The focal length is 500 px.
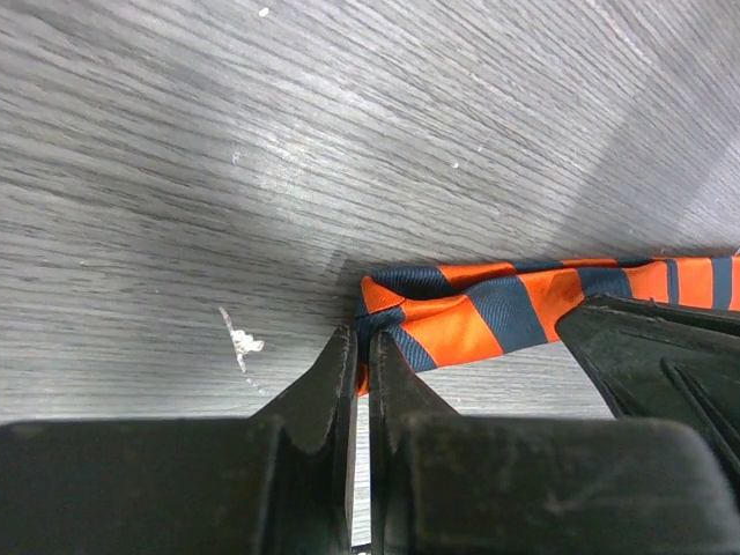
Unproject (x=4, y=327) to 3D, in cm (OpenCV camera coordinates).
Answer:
(-7.8, 1.1, 10.6)

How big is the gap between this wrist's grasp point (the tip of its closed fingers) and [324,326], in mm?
12

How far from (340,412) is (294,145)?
0.215 ft

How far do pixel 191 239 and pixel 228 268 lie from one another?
1.3 centimetres

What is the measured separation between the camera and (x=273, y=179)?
120 mm

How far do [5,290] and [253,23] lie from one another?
0.07 metres

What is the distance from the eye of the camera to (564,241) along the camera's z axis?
19.1cm

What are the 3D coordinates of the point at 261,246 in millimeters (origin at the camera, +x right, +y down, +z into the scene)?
(-28, -8, 127)

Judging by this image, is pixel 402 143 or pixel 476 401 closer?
pixel 402 143

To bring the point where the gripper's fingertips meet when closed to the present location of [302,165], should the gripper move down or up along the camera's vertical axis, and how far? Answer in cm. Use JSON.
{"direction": "up", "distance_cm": 4.6}

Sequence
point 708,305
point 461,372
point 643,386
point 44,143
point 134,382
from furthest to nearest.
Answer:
1. point 708,305
2. point 461,372
3. point 643,386
4. point 134,382
5. point 44,143

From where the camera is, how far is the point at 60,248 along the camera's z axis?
4.09 inches

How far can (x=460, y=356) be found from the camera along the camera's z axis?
0.17 metres

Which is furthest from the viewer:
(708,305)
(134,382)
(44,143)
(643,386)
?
(708,305)

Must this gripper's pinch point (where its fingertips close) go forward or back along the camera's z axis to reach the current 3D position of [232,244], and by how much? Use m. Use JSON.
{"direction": "back", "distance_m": 0.026}

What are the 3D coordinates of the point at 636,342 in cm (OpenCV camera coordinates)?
(8.8, 2.1, 16.3)

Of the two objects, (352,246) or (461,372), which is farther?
(461,372)

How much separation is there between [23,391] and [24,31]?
0.08 meters

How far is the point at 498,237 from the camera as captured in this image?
0.17 metres

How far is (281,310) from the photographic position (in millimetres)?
140

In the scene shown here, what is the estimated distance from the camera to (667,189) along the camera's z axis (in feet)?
0.69

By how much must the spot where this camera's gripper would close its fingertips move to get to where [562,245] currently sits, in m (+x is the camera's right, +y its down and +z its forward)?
(0.077, -0.031, 0.042)

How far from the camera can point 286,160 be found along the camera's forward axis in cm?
12.0

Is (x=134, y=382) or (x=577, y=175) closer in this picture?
(x=134, y=382)

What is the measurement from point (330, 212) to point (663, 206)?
159 millimetres

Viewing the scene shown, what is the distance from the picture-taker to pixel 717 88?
193 mm
